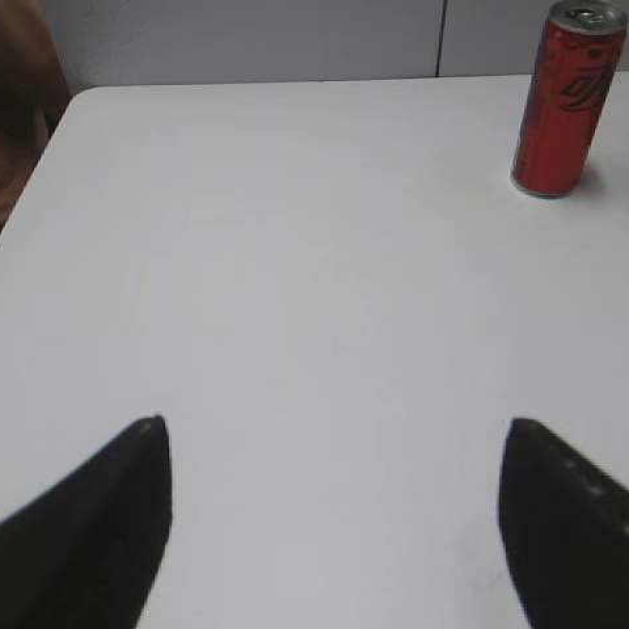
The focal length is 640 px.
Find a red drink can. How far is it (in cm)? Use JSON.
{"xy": [582, 42], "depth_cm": 43.8}
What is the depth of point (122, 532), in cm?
9.5
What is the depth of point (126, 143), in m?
0.607
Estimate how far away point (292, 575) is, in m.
0.330
